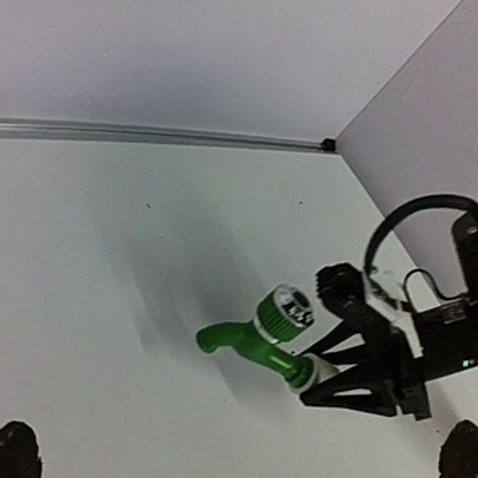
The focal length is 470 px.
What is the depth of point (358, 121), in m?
0.884
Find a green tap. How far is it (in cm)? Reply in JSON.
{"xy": [286, 316], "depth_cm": 34.5}
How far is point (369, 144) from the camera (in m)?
0.871
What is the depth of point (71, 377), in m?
0.348
